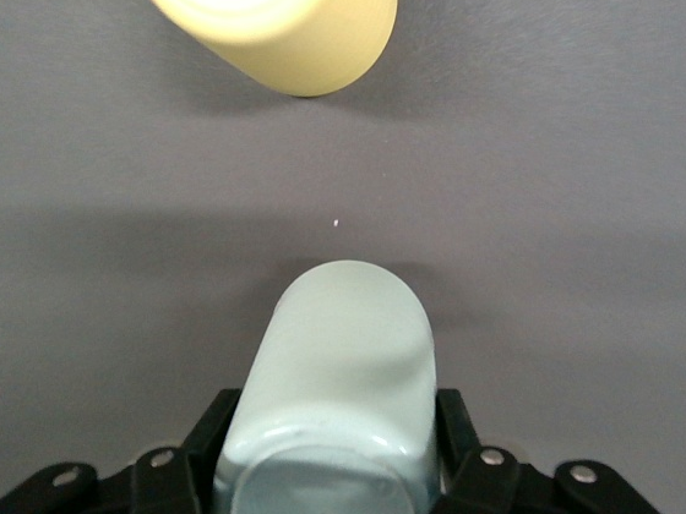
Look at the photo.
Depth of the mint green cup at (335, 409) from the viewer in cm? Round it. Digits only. 11
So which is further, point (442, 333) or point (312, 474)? point (442, 333)
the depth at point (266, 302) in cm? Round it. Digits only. 22
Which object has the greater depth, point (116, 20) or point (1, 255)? point (1, 255)
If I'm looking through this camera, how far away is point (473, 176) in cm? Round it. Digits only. 20
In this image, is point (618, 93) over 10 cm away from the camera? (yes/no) yes
